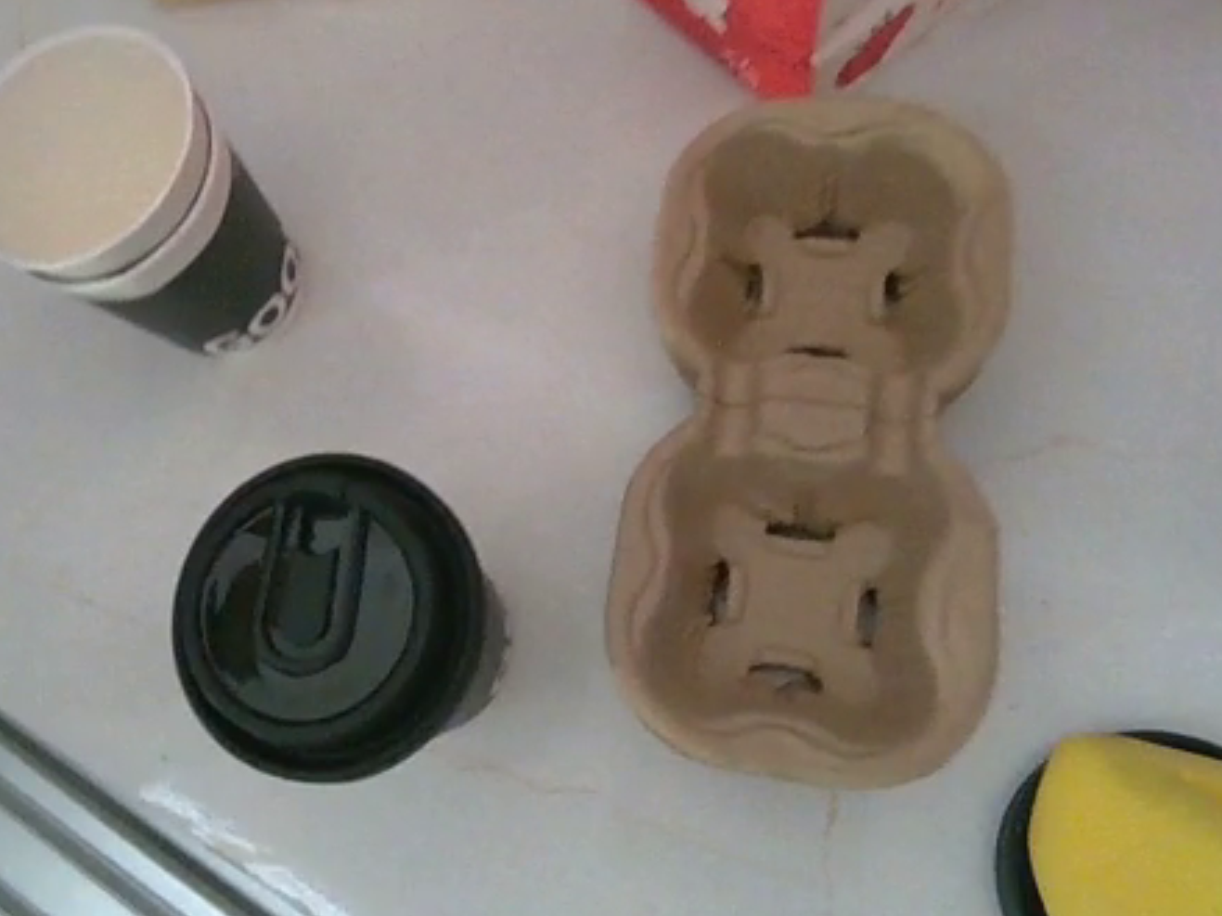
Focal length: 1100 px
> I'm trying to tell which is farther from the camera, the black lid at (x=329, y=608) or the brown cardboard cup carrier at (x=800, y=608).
the brown cardboard cup carrier
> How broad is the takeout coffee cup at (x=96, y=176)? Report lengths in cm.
7.6cm
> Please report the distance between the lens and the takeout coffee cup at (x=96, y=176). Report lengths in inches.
13.6in
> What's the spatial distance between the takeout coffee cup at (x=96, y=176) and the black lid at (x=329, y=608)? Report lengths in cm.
16.1cm
